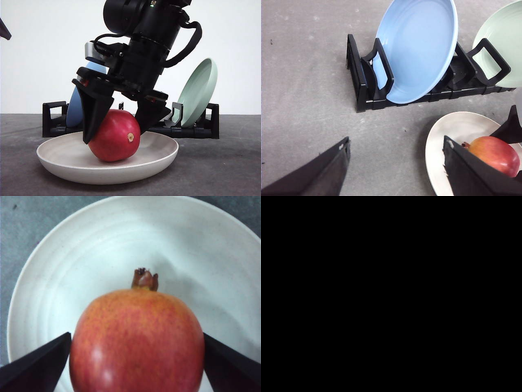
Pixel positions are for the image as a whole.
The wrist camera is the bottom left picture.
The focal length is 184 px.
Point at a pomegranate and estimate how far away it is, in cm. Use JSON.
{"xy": [137, 339], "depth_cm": 7.9}
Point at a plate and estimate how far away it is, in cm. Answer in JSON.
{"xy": [81, 257], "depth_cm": 14.6}
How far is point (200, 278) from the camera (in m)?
0.139
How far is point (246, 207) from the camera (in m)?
0.134
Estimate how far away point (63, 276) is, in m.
0.149
